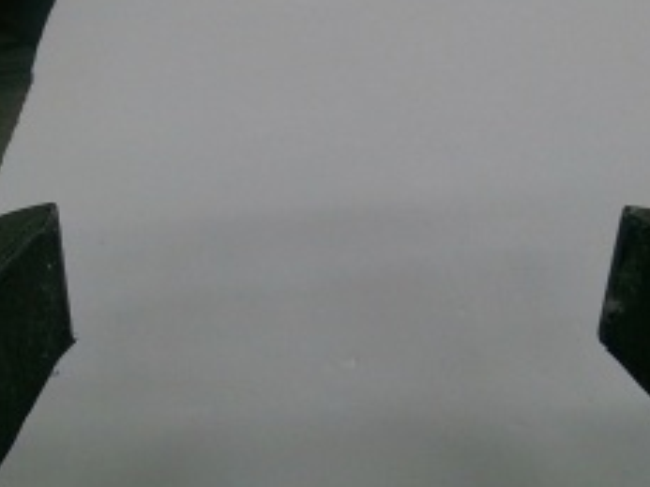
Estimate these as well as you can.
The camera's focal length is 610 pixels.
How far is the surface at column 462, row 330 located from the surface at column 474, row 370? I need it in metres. 0.010 metres
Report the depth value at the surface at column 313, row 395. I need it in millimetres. 139 millimetres
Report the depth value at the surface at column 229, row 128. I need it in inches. 7.6 inches
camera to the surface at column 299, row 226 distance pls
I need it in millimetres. 168 millimetres
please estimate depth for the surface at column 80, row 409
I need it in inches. 5.5 inches
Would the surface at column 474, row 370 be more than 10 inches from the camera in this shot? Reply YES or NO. NO
